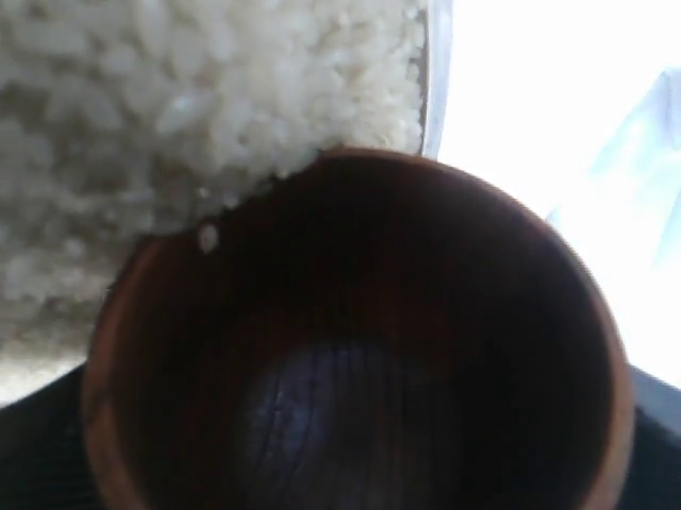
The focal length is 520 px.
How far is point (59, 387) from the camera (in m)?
0.079
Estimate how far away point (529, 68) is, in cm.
19.9
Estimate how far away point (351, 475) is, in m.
0.110
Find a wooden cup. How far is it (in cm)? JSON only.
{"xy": [351, 352], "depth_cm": 12.3}
